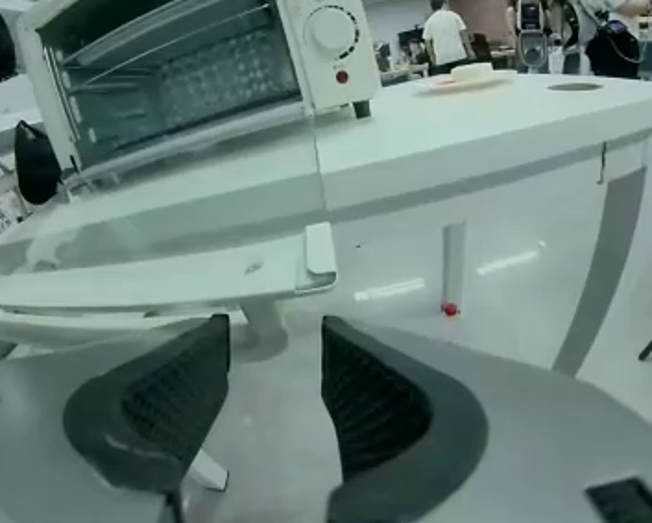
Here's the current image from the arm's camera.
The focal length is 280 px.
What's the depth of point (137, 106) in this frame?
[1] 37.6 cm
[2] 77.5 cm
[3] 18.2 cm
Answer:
1
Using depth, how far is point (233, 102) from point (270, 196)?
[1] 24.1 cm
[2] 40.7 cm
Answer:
2
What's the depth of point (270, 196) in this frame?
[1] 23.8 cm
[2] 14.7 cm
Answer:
2
